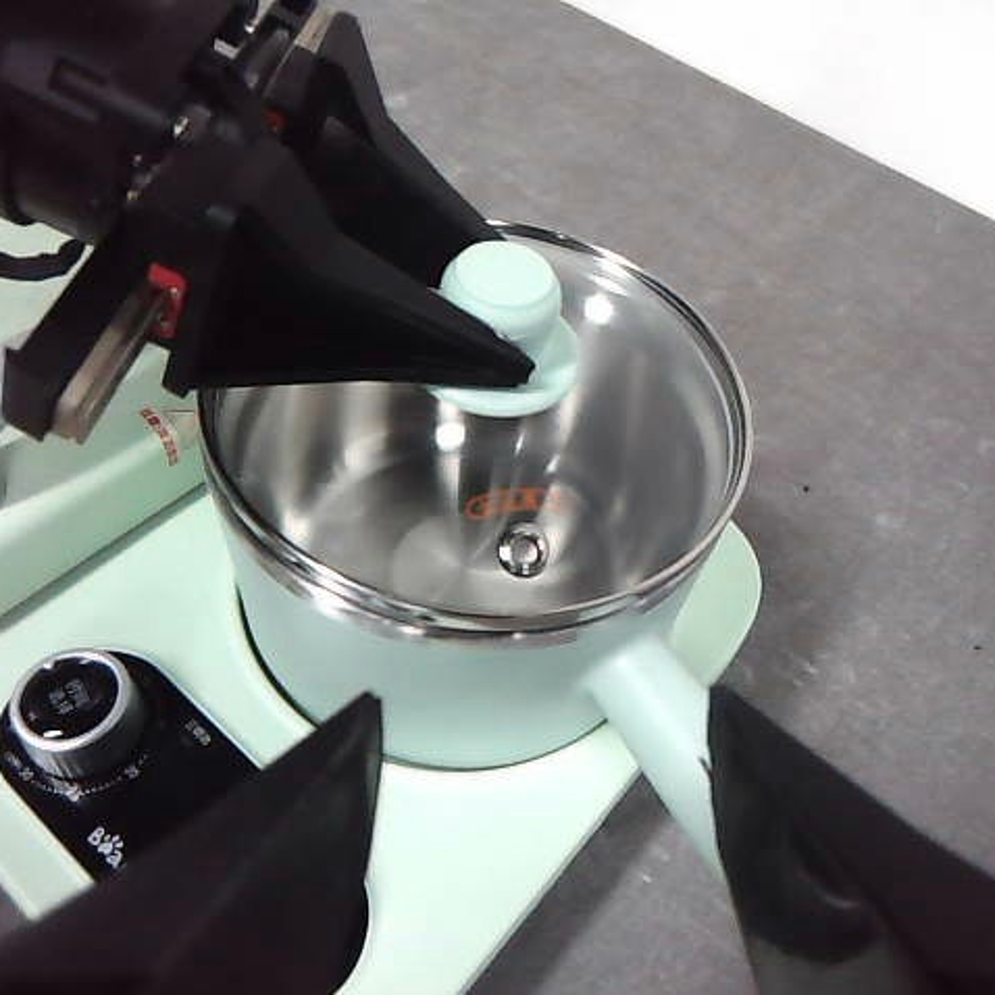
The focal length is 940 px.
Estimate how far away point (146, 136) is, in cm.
18.8
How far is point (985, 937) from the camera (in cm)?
6.9
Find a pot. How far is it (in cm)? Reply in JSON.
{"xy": [465, 556], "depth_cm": 34.4}
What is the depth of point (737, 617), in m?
0.348
